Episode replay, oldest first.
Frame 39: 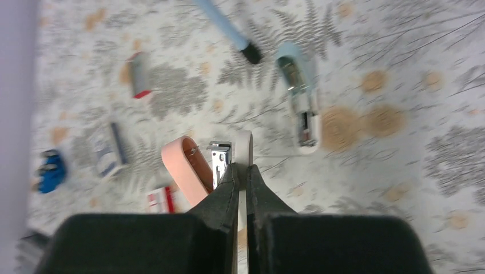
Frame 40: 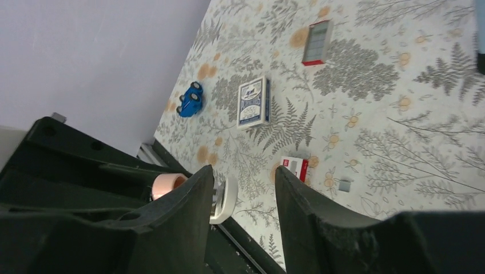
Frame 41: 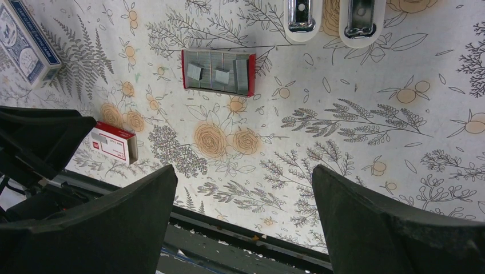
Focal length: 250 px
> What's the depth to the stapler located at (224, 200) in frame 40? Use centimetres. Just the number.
17.0
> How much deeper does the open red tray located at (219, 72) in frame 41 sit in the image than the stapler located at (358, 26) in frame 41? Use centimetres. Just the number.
5.9
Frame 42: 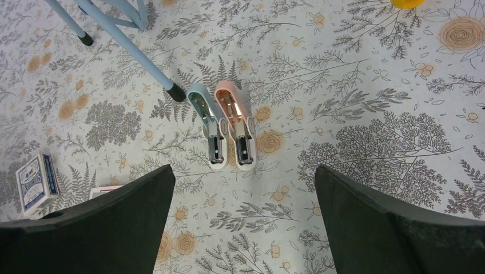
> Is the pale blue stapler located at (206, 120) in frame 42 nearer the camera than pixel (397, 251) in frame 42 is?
no
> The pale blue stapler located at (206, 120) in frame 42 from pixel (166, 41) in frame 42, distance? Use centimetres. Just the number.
18.8
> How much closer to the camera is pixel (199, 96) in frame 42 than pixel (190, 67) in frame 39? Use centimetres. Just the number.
6.6
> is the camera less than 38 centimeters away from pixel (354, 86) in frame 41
yes
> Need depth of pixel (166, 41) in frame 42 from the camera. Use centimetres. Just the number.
41.4
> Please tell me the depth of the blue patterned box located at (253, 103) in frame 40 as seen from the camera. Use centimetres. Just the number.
44.3
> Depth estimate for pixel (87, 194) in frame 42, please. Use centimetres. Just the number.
39.9
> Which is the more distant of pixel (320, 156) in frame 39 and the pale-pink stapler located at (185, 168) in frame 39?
pixel (320, 156) in frame 39
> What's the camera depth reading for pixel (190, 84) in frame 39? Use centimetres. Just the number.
35.2
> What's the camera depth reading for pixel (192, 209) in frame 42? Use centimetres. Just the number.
32.9
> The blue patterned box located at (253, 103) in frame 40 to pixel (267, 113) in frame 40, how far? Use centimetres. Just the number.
3.5
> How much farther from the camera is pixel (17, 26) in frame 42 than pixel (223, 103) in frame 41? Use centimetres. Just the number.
35.8
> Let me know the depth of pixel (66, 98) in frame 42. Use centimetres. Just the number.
47.2
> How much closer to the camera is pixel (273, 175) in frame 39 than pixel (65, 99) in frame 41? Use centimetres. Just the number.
6.1
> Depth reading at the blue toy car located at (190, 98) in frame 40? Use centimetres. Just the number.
55.3
